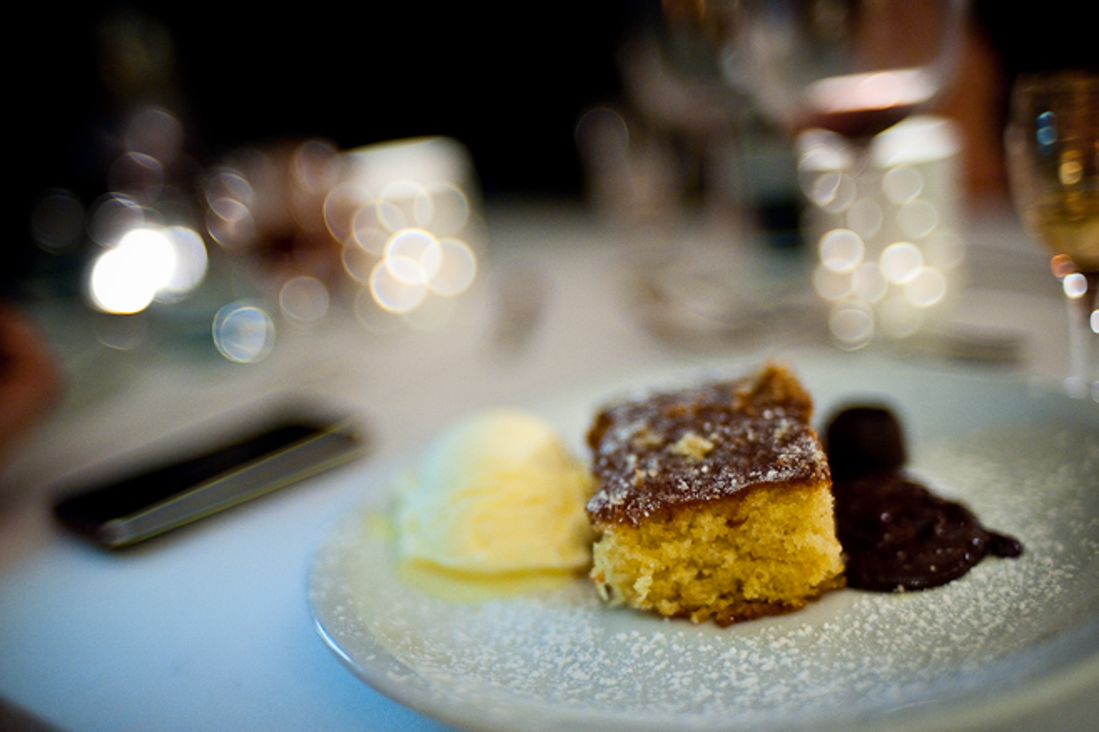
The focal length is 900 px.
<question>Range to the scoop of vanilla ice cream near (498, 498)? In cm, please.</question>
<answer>About 24.8 centimeters from the camera.</answer>
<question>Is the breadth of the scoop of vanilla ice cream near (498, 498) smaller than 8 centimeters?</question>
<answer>yes</answer>
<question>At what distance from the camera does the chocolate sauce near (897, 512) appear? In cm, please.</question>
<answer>The chocolate sauce near (897, 512) sits about 21.8 centimeters away.</answer>
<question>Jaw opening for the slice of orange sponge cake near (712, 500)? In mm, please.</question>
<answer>Looks like 57 millimeters.</answer>
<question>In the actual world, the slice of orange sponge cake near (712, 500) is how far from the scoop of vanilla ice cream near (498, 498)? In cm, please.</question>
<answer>Close to 6.5 centimeters.</answer>
